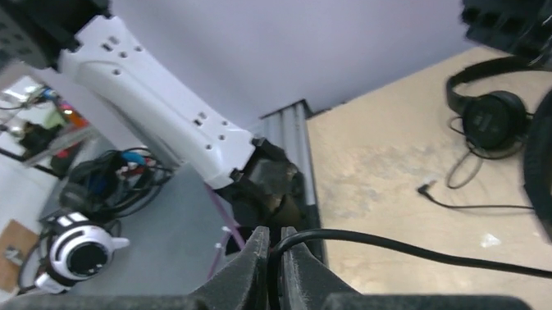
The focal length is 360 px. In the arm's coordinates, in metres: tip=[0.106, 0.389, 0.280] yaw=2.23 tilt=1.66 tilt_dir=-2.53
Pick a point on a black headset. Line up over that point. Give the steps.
Black headset: pixel (493, 113)
Spot straight below the gripper: below the picture
Offset right in the picture ~ 0.174 m
Offset up in the picture ~ 0.257 m
Picture right, in the arm's axes = (cos(yaw), sin(yaw)) = (cos(2.23), sin(2.23)) = (-0.612, 0.790)
Picture up, in the arm's axes = (-sin(yaw), cos(yaw)) = (-0.790, -0.612)
Move = offset right * picture right + offset up * picture up = 0.174 * (-0.612, 0.790) + 0.257 * (-0.790, -0.612) = (-0.310, -0.020) m
New position = tip + move = (0.106, 0.389) + (-0.310, -0.020) = (-0.204, 0.369) m
Length of the move = sqrt((-0.310)**2 + (-0.020)**2) = 0.311 m
Lined up before moving (within 0.02 m)? 0.311 >= 0.02, so no
